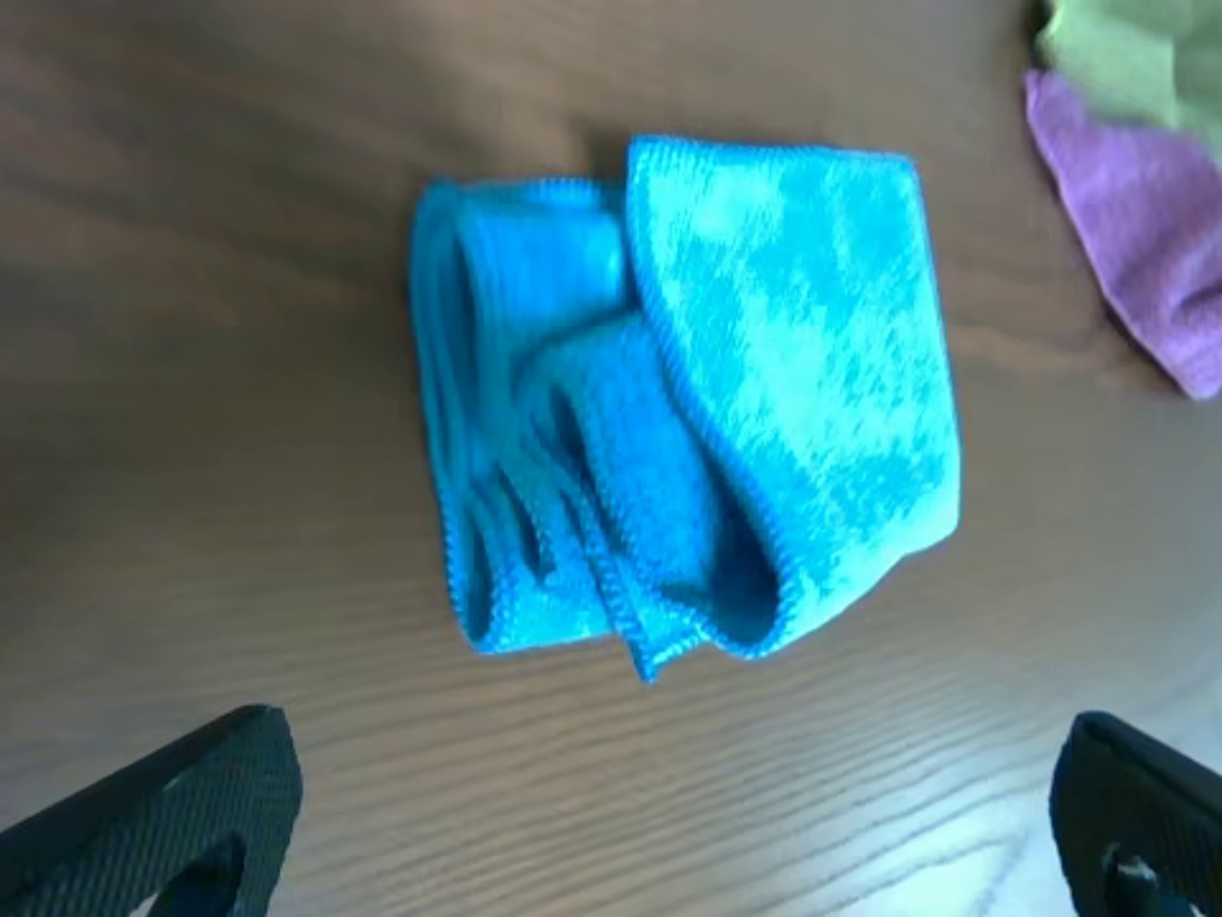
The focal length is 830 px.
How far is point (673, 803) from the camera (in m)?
0.212
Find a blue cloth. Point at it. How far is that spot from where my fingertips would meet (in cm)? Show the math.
Where the fingertips would meet: at (659, 753), depth ≈ 9.5 cm
Blue cloth: at (681, 334), depth ≈ 18.8 cm
Ahead = object depth − fingertip depth = 18.8 − 9.5 = 9.3 cm
Right of the fingertips ≈ 0.4 cm
Down from the fingertips ≈ -6.2 cm
Total distance = √(ahead² + right² + down²) = √(9.3² + 0.4² + (-6.2)²) = 11.2 cm
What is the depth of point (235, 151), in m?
0.163
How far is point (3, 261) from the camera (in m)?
0.138
